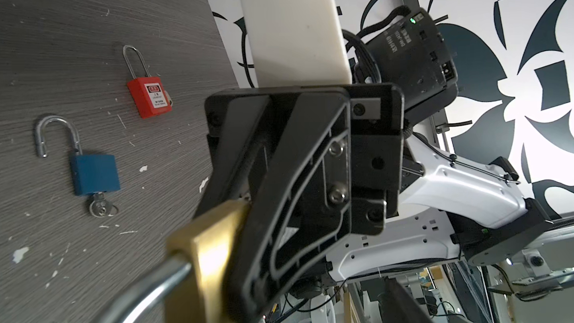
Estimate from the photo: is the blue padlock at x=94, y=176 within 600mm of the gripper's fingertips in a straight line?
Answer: Yep
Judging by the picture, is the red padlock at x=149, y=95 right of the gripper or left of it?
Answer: Left
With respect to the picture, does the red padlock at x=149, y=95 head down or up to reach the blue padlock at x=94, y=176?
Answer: Down
